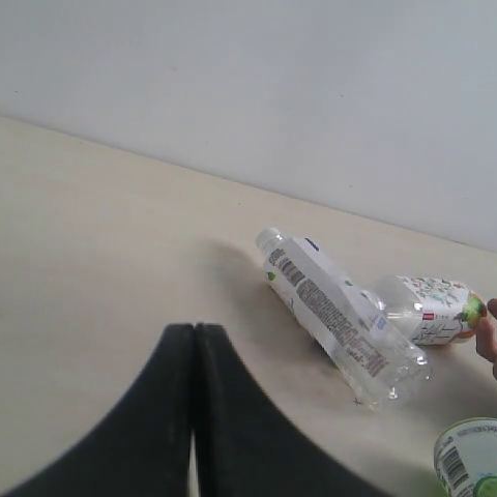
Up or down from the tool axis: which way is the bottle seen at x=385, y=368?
down

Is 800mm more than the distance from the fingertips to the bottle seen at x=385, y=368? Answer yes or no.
yes

